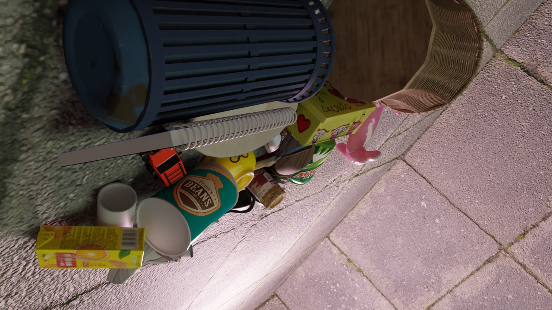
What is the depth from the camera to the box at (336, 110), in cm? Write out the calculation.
Edges: (287, 128), (375, 105)
Physical size across the view ≈ 17.4 cm
Size in pixels = √((375 - 287)² + (128 - 105)²) = 91 px
Focal length ≈ 400 px
Depth = focal length · physical size / size in pixels = 400 · 17.4 / 91 = 76.5 cm
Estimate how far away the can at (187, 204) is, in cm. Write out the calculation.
Edges: (146, 243), (224, 168)
Physical size across the view ≈ 17.8 cm
Size in pixels = √((224 - 146)² + (243 - 168)²) = 108 px
Depth = focal length · physical size / size in pixels = 400 · 17.8 / 108 = 65.9 cm
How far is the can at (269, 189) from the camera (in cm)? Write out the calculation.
Edges: (254, 171), (282, 200)
Physical size across the view ≈ 9.4 cm
Size in pixels = √((282 - 254)² + (200 - 171)²) = 40 px
Depth = focal length · physical size / size in pixels = 400 · 9.4 / 40 = 94.0 cm
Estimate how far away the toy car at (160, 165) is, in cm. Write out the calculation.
Edges: (150, 151), (169, 186)
Physical size across the view ≈ 5.8 cm
Size in pixels = √((169 - 150)² + (186 - 151)²) = 40 px
Depth = focal length · physical size / size in pixels = 400 · 5.8 / 40 = 58.0 cm
